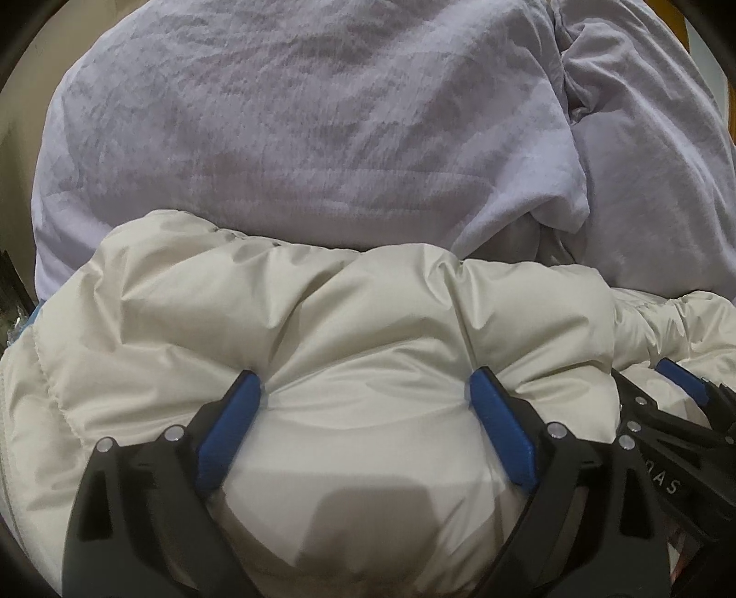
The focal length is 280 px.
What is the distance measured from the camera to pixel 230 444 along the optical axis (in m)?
0.080

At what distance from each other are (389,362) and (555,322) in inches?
2.96

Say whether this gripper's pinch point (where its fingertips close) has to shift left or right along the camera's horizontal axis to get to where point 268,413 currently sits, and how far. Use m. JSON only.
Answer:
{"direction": "left", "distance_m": 0.039}

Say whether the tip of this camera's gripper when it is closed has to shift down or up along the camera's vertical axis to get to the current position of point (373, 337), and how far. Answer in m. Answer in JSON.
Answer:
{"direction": "up", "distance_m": 0.021}

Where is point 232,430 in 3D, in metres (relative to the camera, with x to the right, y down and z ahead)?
(-0.047, 0.045, 0.084)

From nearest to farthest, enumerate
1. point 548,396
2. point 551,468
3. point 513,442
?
point 551,468, point 513,442, point 548,396

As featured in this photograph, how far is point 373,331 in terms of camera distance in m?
0.107

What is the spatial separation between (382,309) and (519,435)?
0.067 meters

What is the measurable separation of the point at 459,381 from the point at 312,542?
0.088m

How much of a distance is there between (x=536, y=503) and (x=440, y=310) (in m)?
0.078

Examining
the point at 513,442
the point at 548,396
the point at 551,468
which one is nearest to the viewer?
the point at 551,468

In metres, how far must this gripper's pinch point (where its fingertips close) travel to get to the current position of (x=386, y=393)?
0.028

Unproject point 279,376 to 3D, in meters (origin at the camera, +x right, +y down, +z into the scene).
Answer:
(-0.036, 0.031, 0.111)

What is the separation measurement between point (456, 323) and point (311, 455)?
7.5 centimetres

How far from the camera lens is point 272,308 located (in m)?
0.108

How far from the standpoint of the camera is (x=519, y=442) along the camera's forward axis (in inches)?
2.79

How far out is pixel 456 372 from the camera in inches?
4.52

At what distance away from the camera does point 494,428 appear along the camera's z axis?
8.7 centimetres

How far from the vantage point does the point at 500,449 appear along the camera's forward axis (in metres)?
0.080

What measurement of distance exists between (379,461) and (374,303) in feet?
0.191

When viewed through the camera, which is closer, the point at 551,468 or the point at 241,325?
the point at 551,468

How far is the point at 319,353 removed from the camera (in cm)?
10.9

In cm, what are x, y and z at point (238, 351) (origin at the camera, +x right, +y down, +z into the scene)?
(-5.3, 2.1, 10.8)

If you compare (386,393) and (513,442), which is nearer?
(513,442)

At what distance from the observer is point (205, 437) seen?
0.069 metres

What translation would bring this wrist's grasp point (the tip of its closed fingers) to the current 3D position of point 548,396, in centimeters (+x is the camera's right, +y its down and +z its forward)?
(7.7, 0.6, -3.3)

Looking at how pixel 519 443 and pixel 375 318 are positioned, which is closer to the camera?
pixel 519 443
